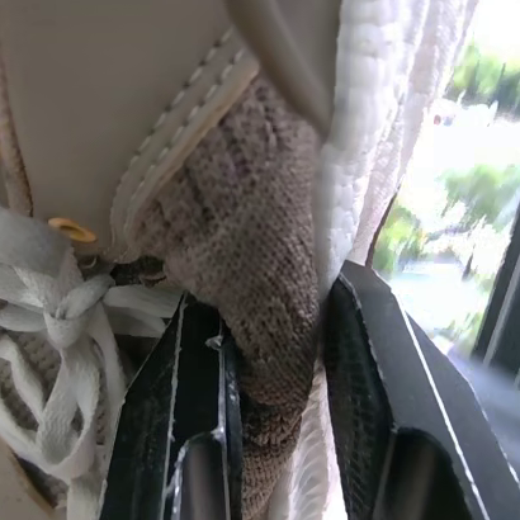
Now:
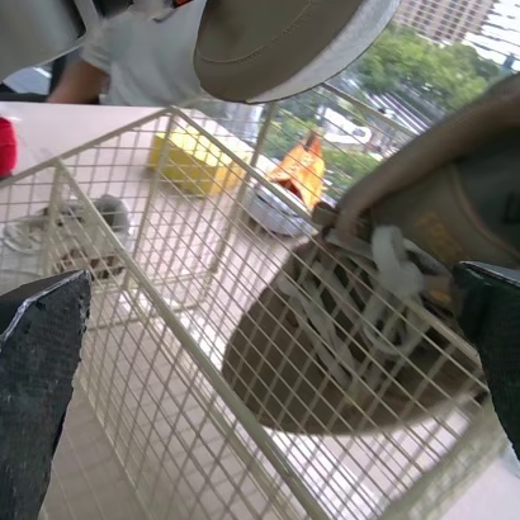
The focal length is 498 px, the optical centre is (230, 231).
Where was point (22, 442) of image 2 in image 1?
on the gripper
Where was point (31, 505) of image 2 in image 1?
on the gripper
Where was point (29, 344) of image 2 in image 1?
on the gripper
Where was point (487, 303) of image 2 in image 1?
on the gripper
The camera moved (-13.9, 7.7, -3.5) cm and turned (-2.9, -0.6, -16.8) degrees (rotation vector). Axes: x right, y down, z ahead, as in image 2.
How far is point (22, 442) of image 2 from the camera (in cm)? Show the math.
In image 1: it moves with the camera, so can't triangulate
Depth ≈ 7.0 cm
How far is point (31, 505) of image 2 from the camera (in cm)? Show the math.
In image 1: it moves with the camera, so can't triangulate
Depth ≈ 7.1 cm
